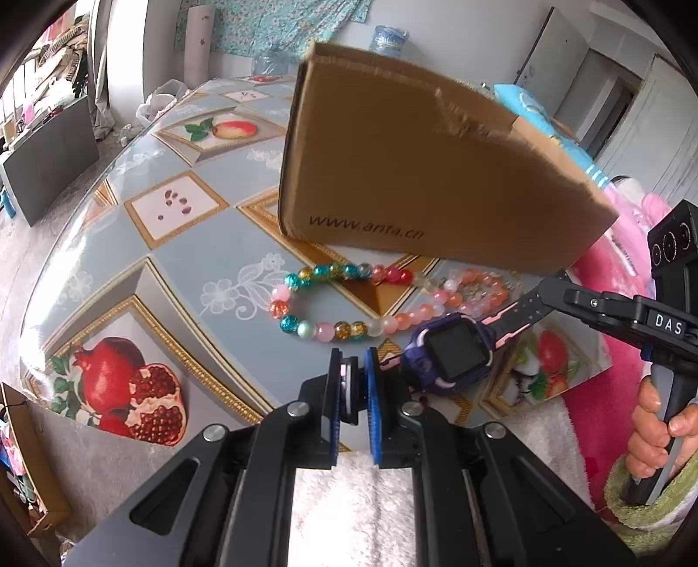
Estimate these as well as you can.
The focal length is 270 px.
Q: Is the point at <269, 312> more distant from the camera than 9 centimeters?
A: Yes
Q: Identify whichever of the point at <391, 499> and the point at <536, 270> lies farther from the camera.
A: point at <536, 270>
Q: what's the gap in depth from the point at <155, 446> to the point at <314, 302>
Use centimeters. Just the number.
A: 6.4
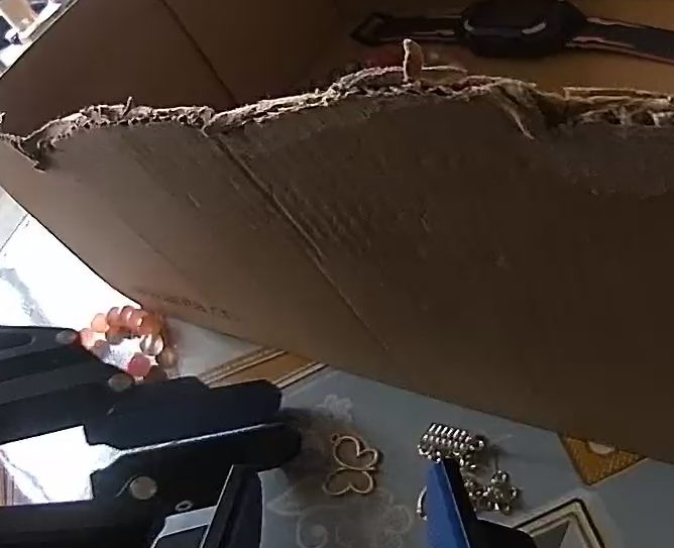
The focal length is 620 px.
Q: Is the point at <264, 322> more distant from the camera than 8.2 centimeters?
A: Yes
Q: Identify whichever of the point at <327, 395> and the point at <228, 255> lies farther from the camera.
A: point at <327, 395>
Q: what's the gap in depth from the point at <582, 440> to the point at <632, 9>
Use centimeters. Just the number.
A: 9.7
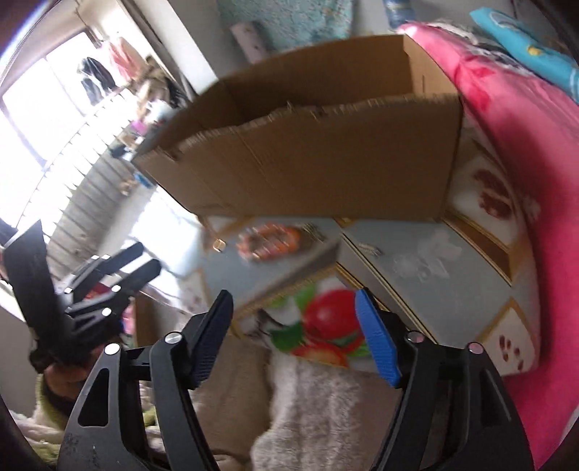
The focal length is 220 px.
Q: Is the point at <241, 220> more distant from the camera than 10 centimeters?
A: Yes
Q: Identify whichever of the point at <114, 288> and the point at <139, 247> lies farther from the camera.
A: point at <139, 247>
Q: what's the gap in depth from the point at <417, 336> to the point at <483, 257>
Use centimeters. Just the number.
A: 5.5
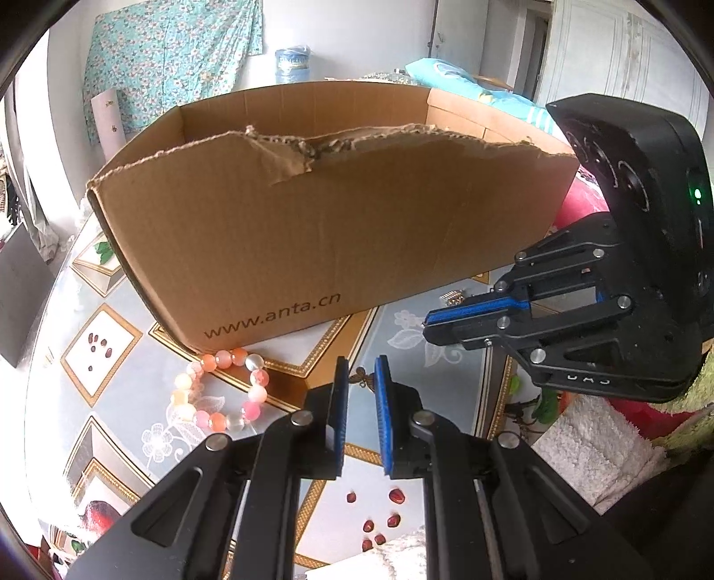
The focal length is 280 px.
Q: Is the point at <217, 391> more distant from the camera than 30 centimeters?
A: No
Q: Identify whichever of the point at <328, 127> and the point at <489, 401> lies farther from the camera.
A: point at <328, 127>
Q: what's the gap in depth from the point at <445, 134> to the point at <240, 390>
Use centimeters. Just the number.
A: 3.8
